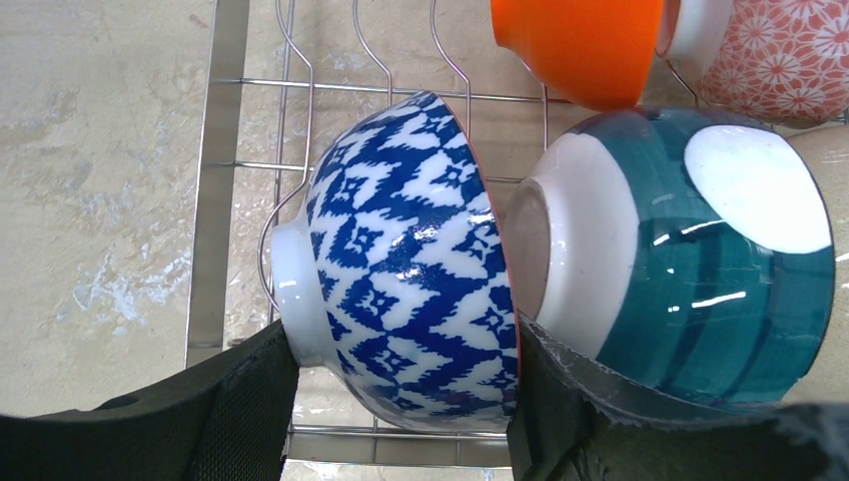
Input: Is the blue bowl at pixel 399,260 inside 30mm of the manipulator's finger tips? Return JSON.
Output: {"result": false}
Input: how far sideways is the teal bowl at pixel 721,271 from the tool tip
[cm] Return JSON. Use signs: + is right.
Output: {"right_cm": 7.9}
